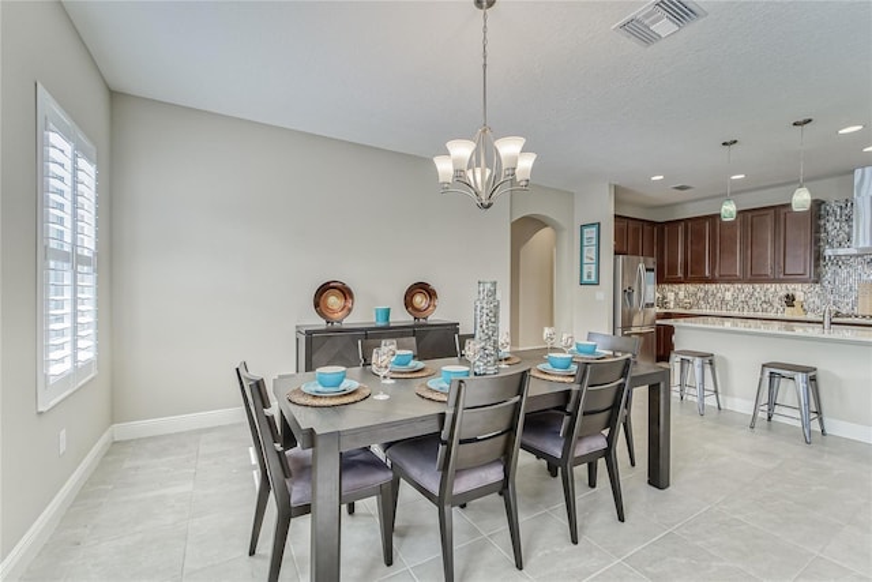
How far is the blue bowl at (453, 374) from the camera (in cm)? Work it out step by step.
Edges: (441, 378), (468, 367)
Actual size ≈ 16.6 cm
Size in pixels = sqrt((468 - 441)^2 + (378 - 367)^2) = 29 px
Focal length ≈ 410 px
Distance from the camera = focal length * actual size / size in pixels = 410 * 16.6 / 29 = 234.7 cm
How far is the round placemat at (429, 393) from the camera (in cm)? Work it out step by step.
Edges: (415, 389), (447, 400)
Actual size ≈ 16.3 cm
Size in pixels = sqrt((447 - 415)^2 + (400 - 389)^2) = 34 px
Distance from the camera = focal length * actual size / size in pixels = 410 * 16.3 / 34 = 196.6 cm
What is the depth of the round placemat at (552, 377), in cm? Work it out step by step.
Edges: (530, 372), (574, 382)
Actual size ≈ 24.8 cm
Size in pixels = sqrt((574 - 530)^2 + (382 - 372)^2) = 45 px
Distance from the camera = focal length * actual size / size in pixels = 410 * 24.8 / 45 = 226.0 cm
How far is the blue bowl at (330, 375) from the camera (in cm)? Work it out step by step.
Edges: (315, 376), (346, 376)
Actual size ≈ 15.0 cm
Size in pixels = 346 - 315 = 31 px
Distance from the camera = focal length * actual size / size in pixels = 410 * 15.0 / 31 = 198.4 cm
